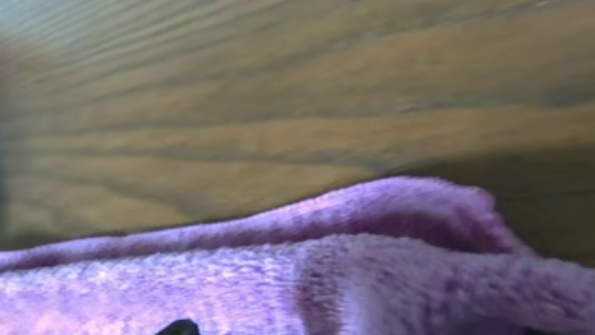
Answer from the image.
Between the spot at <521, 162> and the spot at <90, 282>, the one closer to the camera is the spot at <521, 162>.
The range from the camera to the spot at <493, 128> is twelve centimetres.
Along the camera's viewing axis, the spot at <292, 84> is sixteen centimetres out.
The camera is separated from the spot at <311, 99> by sixteen centimetres.
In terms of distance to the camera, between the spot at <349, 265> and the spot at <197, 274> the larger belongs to the spot at <197, 274>.
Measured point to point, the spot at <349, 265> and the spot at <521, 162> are five centimetres apart.
